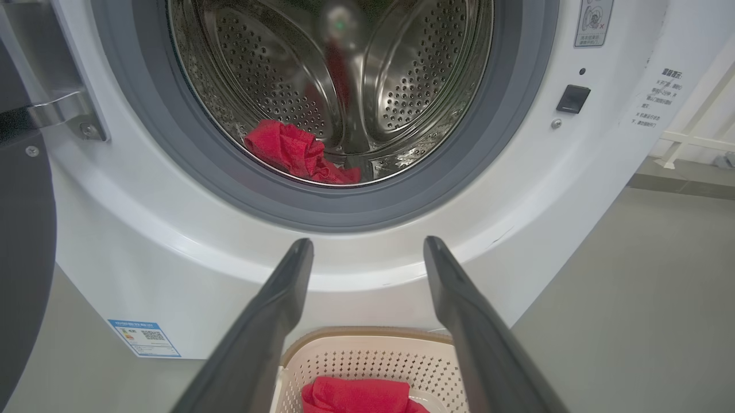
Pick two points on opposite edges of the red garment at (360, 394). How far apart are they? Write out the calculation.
Actual size ≈ 15.3 cm
Edge pixels: (301, 394), (407, 394)
Size in the image = 407 - 301 = 106 px
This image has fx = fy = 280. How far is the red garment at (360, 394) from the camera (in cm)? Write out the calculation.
Depth = focal length · actual size / size in the image = 280 · 15.3 / 106 = 40.4 cm
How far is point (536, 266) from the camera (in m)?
0.334
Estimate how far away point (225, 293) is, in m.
0.332
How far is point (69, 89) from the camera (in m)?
0.191
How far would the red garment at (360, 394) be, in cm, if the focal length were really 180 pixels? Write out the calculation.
Depth = focal length · actual size / size in the image = 180 · 15.3 / 106 = 26.0 cm
